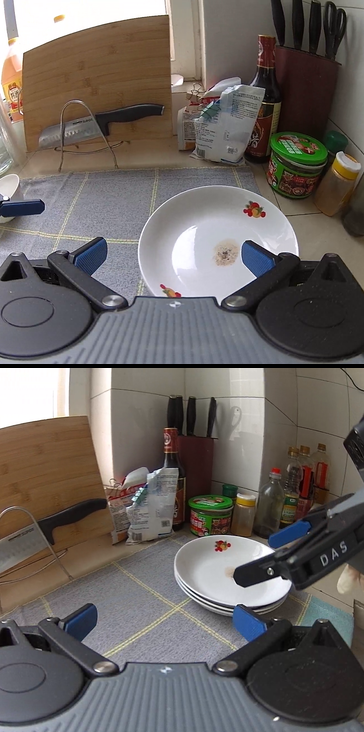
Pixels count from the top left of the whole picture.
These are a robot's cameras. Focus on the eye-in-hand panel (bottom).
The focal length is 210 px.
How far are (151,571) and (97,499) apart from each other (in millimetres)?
159

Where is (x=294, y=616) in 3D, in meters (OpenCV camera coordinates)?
(0.172, 0.098, 0.273)

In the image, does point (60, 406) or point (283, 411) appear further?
point (283, 411)

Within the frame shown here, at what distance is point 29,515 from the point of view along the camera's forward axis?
9.89 inches

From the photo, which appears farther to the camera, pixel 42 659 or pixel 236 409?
pixel 236 409

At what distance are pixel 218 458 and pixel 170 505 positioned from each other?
0.720 feet

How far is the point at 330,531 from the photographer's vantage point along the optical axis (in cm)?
10.0

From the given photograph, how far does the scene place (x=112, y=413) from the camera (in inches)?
15.08

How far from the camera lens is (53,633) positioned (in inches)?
2.88

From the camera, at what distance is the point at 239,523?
0.491m

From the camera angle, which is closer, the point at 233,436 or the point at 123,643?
the point at 123,643

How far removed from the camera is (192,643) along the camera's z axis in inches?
9.28

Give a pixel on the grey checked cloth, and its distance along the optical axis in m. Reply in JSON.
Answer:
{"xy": [140, 600], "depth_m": 0.295}

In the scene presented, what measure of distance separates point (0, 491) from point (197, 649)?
1.232ft

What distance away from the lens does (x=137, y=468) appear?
49.5 cm

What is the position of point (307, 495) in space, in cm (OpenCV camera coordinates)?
(38.7, -16.9, 54.1)

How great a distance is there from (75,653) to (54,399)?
0.640 meters

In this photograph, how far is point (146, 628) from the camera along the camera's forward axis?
252mm
